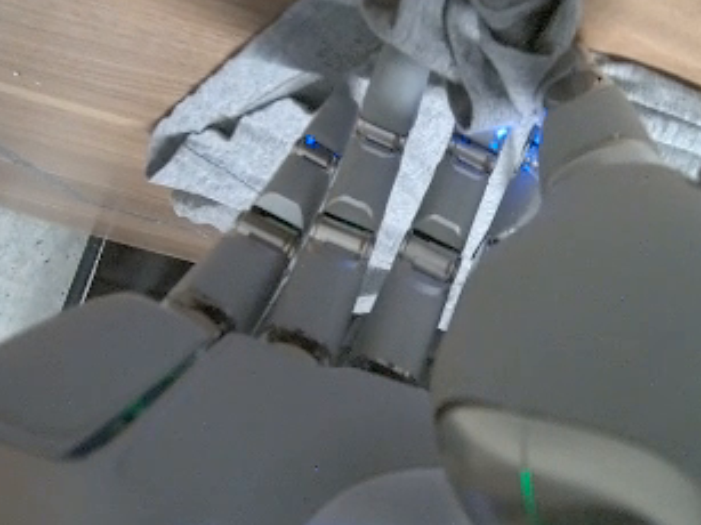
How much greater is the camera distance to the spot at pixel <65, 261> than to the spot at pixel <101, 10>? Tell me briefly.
By about 65.6 centimeters.
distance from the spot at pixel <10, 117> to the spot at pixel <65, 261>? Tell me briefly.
~59.6 centimeters
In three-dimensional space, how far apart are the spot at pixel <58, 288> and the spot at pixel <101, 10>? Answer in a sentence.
They're about 75.8 centimeters apart.
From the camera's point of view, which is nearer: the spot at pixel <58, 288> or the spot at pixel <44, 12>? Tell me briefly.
Going with the spot at pixel <44, 12>.
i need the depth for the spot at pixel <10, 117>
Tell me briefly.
Close to 28.1 centimeters.
